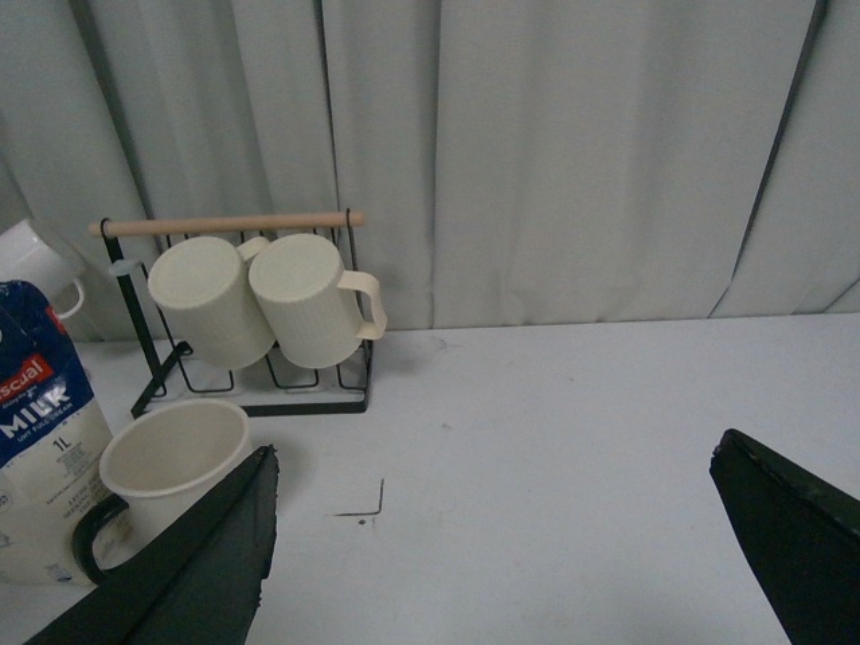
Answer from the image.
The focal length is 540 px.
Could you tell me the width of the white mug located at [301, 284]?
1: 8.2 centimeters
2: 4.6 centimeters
1
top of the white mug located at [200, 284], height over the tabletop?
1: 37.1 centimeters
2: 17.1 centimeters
2
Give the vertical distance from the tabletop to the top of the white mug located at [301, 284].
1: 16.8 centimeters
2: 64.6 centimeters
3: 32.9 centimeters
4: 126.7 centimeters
1
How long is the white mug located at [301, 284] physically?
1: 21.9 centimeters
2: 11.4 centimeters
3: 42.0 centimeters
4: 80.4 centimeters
2
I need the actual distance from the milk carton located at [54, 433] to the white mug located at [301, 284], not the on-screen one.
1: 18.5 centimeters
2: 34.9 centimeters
1
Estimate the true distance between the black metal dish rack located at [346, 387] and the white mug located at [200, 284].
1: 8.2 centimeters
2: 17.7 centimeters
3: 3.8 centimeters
2
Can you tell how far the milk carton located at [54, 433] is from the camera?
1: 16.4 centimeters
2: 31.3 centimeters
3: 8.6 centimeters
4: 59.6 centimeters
2
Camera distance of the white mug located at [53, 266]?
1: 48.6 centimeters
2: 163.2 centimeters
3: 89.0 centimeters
1
